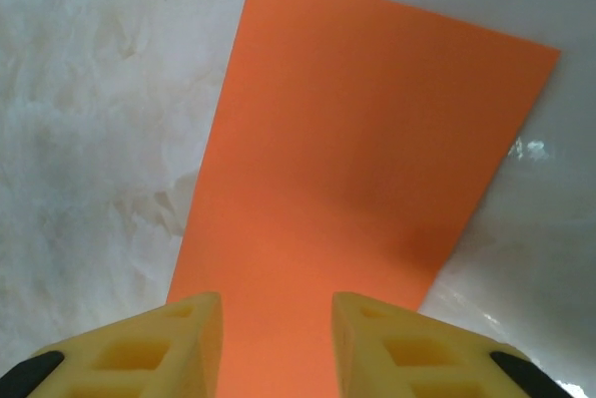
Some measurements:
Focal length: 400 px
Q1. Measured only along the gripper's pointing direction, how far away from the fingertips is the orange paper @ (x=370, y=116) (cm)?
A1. Around 4.2 cm.

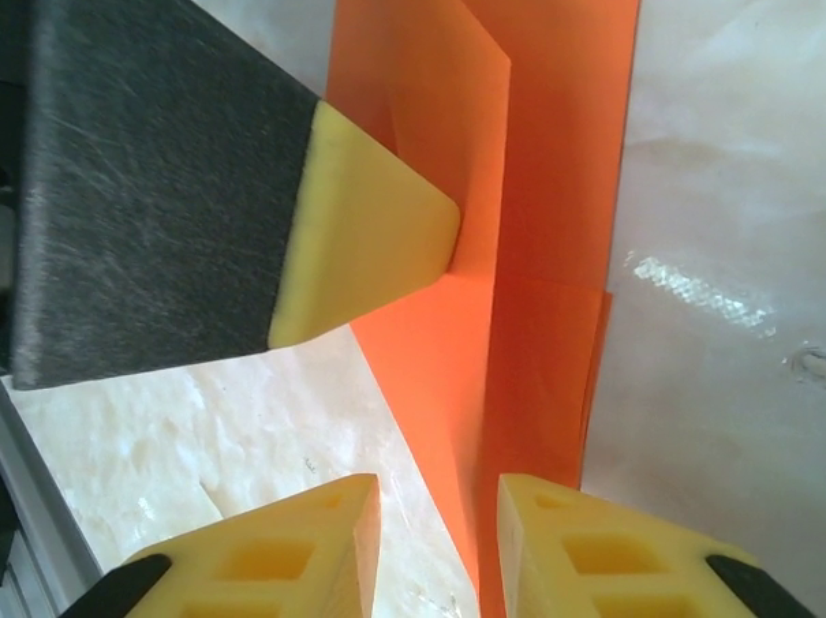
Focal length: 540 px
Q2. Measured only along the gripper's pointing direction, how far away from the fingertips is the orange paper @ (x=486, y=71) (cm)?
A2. Around 7.3 cm.

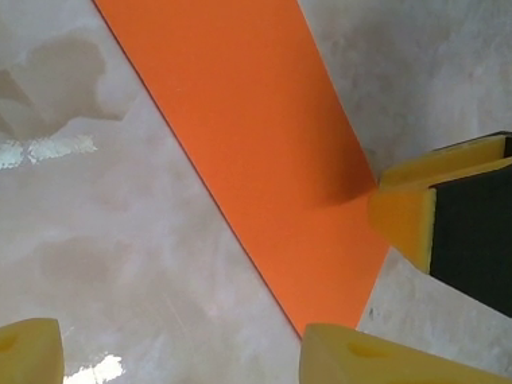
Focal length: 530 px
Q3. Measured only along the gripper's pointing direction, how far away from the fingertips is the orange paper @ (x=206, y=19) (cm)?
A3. Around 12.3 cm.

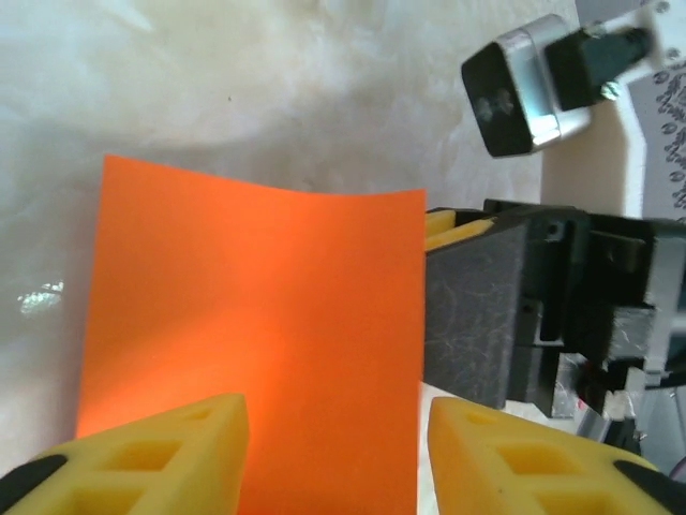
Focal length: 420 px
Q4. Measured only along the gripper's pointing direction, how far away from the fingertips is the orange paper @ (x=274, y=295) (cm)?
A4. Around 4.1 cm.

